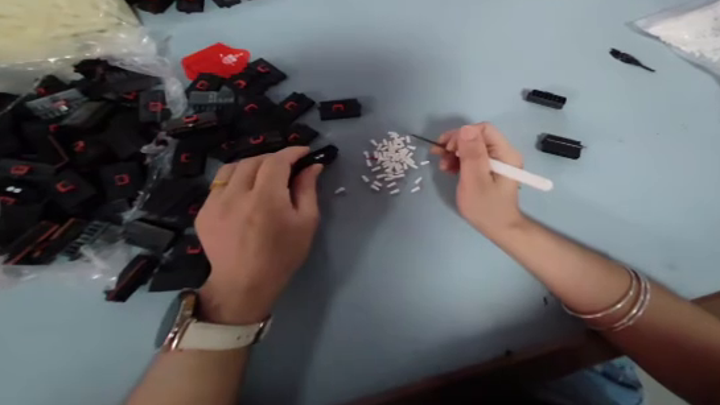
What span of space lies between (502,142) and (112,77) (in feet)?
1.094

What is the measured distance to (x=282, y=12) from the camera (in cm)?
42.7

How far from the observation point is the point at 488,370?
36.5 cm

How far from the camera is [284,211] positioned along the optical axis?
32.9cm

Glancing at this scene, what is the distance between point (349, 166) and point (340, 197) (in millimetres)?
35

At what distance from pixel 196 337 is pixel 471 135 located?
9.08 inches

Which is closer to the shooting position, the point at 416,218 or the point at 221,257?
the point at 221,257

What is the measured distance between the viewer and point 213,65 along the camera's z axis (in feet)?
1.402

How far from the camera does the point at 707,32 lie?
1.171ft

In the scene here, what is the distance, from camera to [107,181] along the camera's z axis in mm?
395

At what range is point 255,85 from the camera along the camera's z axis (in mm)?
408

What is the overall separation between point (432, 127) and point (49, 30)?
13.52 inches

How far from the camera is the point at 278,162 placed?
32.9 cm

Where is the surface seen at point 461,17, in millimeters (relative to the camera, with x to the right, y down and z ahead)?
(101, -256, 399)

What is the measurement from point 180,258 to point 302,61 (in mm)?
239

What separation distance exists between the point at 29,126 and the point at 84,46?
0.302ft

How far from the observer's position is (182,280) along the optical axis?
39.1 centimetres

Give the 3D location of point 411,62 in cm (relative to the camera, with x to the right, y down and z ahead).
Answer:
(4.6, -18.0, 40.0)

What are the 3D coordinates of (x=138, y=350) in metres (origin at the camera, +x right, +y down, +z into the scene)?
(-0.134, 0.116, 0.378)
